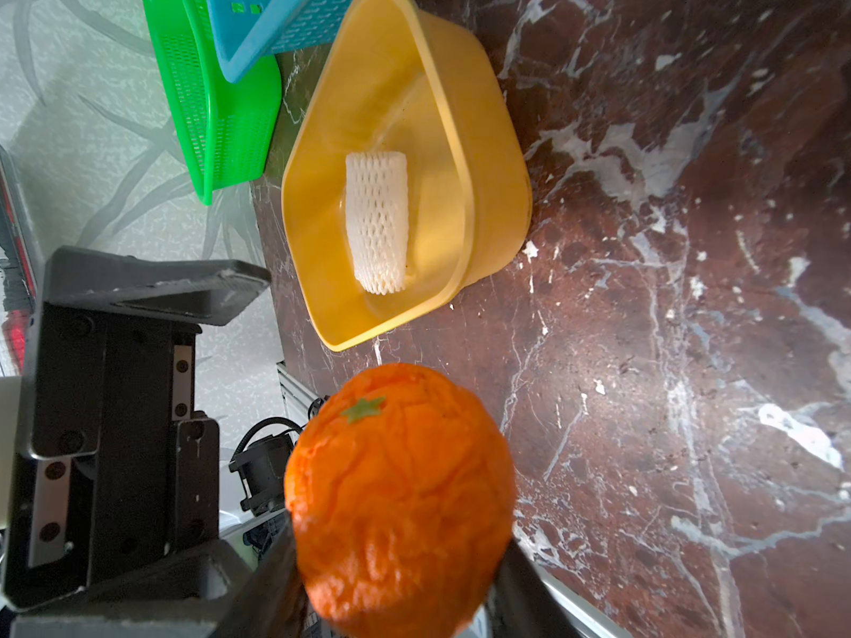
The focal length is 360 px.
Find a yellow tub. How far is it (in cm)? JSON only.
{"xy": [496, 165], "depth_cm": 17.5}
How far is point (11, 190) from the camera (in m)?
0.487
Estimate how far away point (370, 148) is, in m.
0.304
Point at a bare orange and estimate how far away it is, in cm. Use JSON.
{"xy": [398, 497], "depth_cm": 6.8}
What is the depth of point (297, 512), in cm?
7.7
